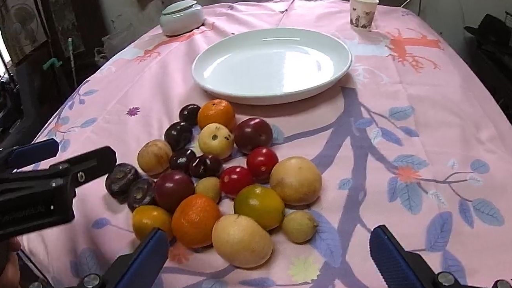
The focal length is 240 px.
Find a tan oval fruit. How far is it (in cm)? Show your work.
Location: (239, 240)
Endpoints: (216, 222), (266, 260)
Size in pixels = sqrt((266 - 216)^2 + (260 - 222)^2) = 63 px
Real size: about 4.6 cm
Depth = focal length * real size / size in pixels = 240 * 4.6 / 63 = 17.5 cm
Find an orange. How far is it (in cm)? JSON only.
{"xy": [195, 215], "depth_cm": 18.1}
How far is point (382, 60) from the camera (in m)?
0.380
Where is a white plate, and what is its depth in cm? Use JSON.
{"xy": [280, 65], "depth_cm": 38.5}
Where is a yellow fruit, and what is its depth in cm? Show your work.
Location: (258, 203)
Endpoints: (238, 193), (283, 217)
Size in pixels = sqrt((283 - 238)^2 + (217 - 193)^2) = 51 px
Real size: about 4.2 cm
Depth = focal length * real size / size in pixels = 240 * 4.2 / 51 = 19.8 cm
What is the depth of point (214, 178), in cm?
22.4
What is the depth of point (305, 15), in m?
0.588
